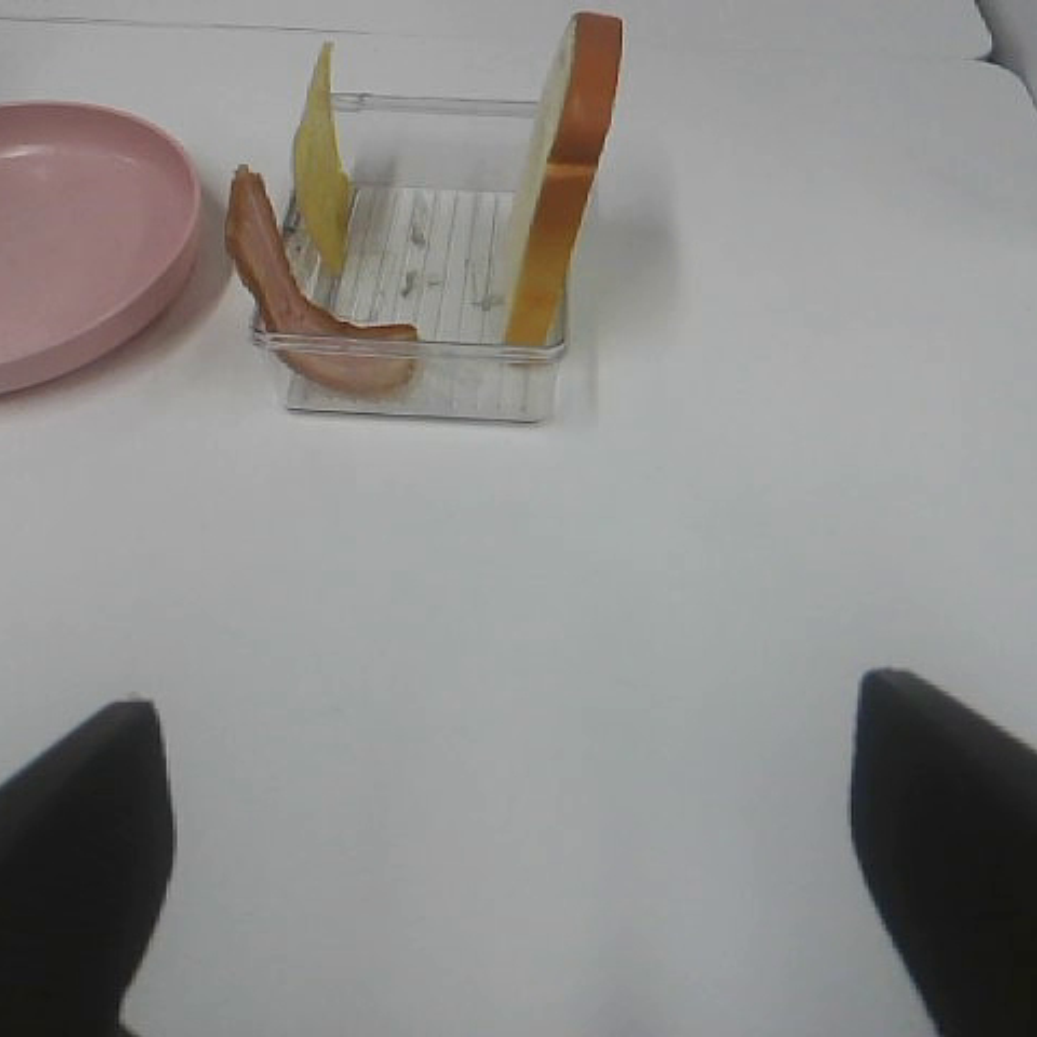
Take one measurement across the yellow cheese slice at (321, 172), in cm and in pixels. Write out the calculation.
True span ≈ 10.3 cm
Edges: (321, 46), (321, 260)
Span in pixels = 260 - 46 = 214 px
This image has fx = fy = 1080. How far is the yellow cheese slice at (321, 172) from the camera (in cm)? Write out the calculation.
Depth = focal length * true span / span in pixels = 1080 * 10.3 / 214 = 52.0 cm
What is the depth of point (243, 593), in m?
0.422
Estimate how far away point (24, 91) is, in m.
0.644
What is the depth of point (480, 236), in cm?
56.6
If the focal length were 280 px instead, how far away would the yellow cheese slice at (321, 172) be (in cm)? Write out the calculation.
Depth = focal length * true span / span in pixels = 280 * 10.3 / 214 = 13.5 cm
